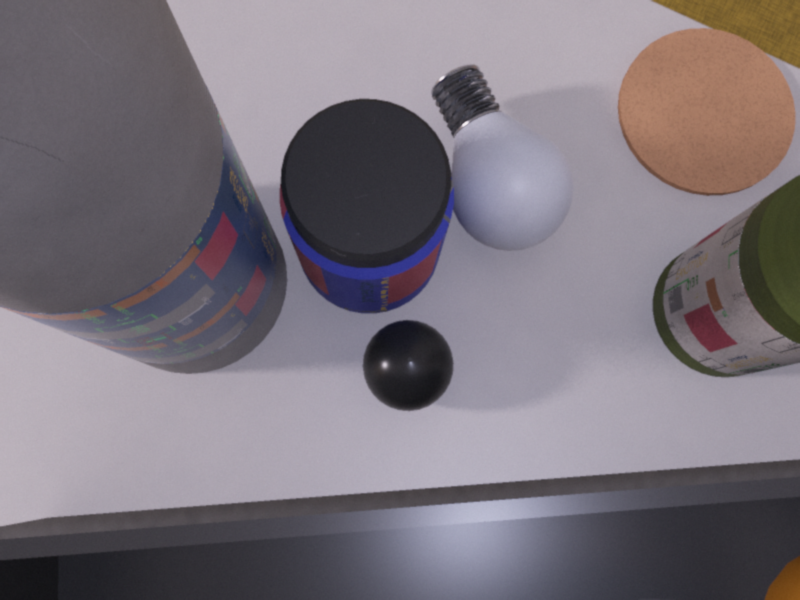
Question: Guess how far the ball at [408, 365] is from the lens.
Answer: about 0.323 m

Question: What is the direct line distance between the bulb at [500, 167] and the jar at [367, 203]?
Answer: about 0.076 m

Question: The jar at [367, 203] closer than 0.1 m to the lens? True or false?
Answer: false

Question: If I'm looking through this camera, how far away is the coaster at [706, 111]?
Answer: about 0.388 m

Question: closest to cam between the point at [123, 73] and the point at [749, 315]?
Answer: the point at [123, 73]

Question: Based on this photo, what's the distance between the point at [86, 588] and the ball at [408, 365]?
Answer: about 0.170 m

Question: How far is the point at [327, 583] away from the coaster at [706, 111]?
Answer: about 0.287 m

